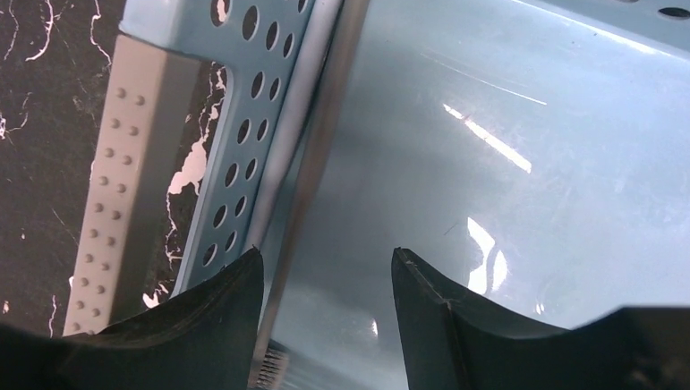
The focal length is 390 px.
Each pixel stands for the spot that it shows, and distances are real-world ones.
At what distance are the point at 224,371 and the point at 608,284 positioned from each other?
14.6cm

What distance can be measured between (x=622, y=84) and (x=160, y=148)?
0.490 ft

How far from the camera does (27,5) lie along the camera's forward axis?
6.35 inches

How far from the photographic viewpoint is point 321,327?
17.3cm

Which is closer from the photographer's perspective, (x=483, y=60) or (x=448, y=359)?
(x=448, y=359)

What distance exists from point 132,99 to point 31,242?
16.3 cm

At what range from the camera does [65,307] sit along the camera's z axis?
0.629 feet

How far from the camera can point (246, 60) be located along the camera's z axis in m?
0.105

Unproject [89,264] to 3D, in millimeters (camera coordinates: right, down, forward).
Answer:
(-58, 16, 86)

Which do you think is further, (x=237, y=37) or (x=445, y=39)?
(x=445, y=39)

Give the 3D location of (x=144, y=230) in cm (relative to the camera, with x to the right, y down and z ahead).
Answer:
(-4.7, 0.8, 8.8)

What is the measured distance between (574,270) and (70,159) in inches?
8.75

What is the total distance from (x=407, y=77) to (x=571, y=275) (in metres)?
0.101

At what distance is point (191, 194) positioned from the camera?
169 millimetres

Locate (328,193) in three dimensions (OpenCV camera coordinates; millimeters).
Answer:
(-7, 0, 159)

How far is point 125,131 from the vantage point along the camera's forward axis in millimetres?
78

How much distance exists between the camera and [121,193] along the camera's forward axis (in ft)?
0.266

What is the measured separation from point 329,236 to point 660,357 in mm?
135

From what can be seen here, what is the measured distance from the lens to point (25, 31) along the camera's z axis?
0.164 metres

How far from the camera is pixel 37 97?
6.67 inches

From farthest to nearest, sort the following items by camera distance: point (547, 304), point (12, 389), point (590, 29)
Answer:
1. point (547, 304)
2. point (590, 29)
3. point (12, 389)

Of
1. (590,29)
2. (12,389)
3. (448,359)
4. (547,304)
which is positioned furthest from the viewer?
(547,304)

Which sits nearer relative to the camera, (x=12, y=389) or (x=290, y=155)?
(x=12, y=389)
